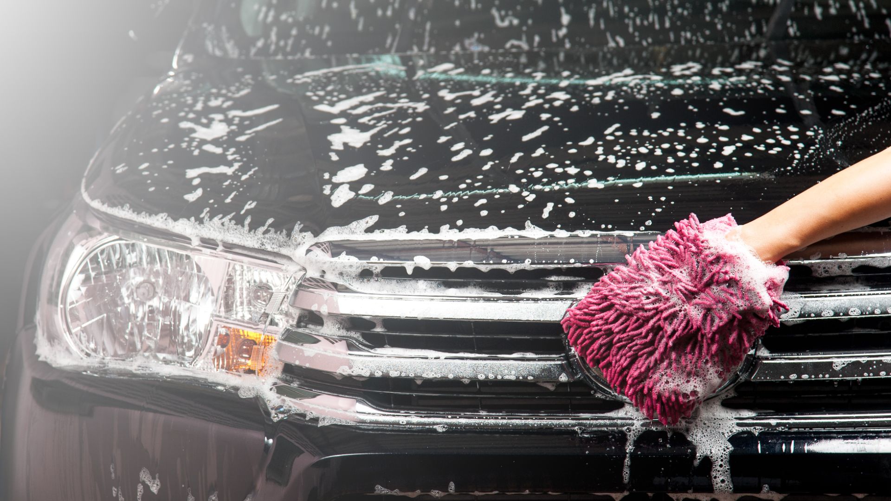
> how far away is the chrome trim strip at pixel <417, 363> from the headlight housing at pixel <158, 303>
I'd say 46 cm.
> how far away is the microfiber mitt at pixel <676, 317> from the point at <221, 403>
I'd say 70 cm.
> how far away is the point at <266, 234> from the point at <16, 419>
I'd say 59 cm.
